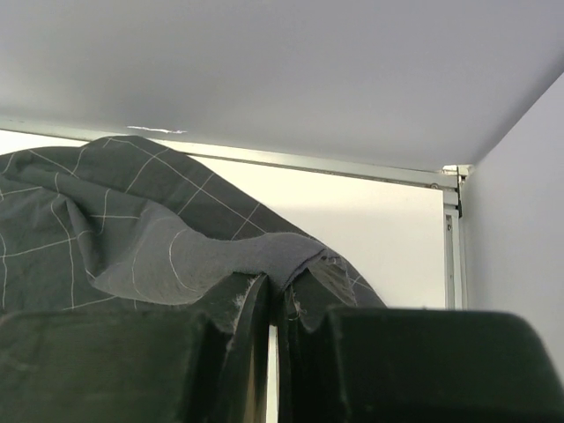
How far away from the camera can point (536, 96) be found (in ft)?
1.26

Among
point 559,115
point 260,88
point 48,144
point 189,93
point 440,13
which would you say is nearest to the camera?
point 440,13

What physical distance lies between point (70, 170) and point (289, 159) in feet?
1.12

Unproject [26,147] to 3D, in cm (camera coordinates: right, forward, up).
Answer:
(-40.7, 55.1, 9.9)

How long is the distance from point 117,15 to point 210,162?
23.2cm

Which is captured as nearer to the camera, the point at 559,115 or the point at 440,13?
the point at 440,13

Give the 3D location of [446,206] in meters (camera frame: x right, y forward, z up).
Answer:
(0.253, 0.522, 0.003)

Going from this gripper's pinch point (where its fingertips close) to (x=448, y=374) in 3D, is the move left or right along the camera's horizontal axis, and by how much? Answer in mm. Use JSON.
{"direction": "right", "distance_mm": 17}

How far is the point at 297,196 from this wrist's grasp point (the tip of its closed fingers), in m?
0.37

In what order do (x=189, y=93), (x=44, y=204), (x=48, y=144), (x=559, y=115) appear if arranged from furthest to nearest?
(x=48, y=144)
(x=44, y=204)
(x=189, y=93)
(x=559, y=115)

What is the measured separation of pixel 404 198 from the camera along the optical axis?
0.51 meters

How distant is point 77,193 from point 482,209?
23.18 inches

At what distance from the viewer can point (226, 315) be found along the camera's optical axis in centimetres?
7.2

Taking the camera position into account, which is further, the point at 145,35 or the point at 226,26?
the point at 145,35

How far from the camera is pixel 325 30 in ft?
1.13

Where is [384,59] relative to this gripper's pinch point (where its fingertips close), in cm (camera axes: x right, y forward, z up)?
(11.4, 21.7, 17.8)

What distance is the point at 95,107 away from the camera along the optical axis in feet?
1.71

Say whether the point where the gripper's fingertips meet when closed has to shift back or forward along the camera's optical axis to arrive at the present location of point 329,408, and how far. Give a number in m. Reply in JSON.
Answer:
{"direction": "back", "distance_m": 0.112}

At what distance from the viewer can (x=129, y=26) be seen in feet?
1.23

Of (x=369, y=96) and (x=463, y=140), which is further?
(x=463, y=140)

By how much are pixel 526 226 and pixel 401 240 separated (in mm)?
150

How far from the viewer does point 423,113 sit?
43.4 cm

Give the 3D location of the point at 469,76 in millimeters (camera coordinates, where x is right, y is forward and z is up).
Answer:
(205, 371, 144)

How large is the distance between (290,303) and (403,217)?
45.3cm

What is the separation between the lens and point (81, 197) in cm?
50.6

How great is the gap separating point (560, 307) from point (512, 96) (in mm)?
231

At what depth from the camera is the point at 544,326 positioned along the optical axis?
0.34 m
